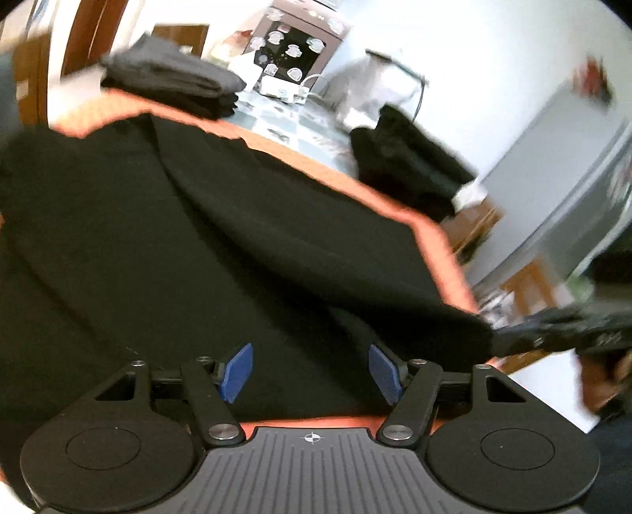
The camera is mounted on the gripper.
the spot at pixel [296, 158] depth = 53 cm.
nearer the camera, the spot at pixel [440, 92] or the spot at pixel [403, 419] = The spot at pixel [403, 419].
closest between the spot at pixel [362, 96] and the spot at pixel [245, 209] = The spot at pixel [245, 209].
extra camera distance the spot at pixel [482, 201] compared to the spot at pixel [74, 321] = 96 cm.
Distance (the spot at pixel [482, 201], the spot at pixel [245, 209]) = 117 cm.
